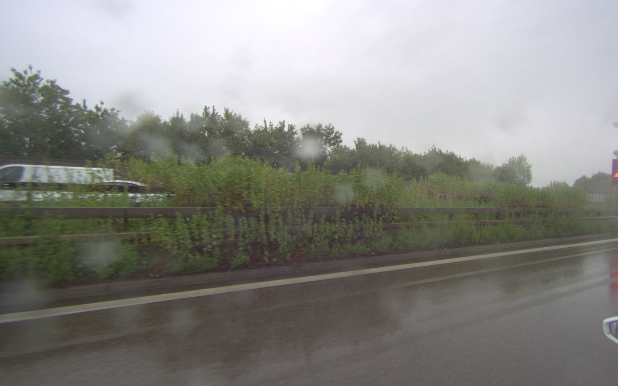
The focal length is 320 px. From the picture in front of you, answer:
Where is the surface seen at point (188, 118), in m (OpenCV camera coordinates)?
(-10.11, -6.11, 26.10)

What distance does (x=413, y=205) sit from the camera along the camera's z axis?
10.2 meters

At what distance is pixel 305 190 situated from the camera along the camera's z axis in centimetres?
713

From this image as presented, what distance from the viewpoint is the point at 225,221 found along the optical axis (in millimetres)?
5939

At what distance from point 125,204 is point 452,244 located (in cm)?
852

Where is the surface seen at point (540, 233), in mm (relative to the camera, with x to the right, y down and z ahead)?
(8790, 1408, 12138)

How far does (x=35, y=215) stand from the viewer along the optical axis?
16.1 ft

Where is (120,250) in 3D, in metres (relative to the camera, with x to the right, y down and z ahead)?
(-3.11, 0.87, 5.17)

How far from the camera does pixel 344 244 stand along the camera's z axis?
732cm

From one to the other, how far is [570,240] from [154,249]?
534 inches

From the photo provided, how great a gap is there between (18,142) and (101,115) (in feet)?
18.3

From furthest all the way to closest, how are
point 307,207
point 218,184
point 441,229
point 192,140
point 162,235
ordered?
point 192,140
point 441,229
point 307,207
point 218,184
point 162,235

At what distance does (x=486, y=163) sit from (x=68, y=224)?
5868 cm

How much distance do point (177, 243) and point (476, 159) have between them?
5333 centimetres

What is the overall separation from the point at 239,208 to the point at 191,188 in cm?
109

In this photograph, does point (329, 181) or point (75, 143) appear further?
point (75, 143)

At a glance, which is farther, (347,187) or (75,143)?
(75,143)

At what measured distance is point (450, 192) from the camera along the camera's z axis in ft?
40.4

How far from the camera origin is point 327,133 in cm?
3249

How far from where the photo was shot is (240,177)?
20.9 ft

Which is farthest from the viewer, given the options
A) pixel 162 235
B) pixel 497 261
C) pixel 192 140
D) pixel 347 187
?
pixel 192 140

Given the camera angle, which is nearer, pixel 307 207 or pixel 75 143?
pixel 307 207

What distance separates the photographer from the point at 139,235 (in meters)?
5.18
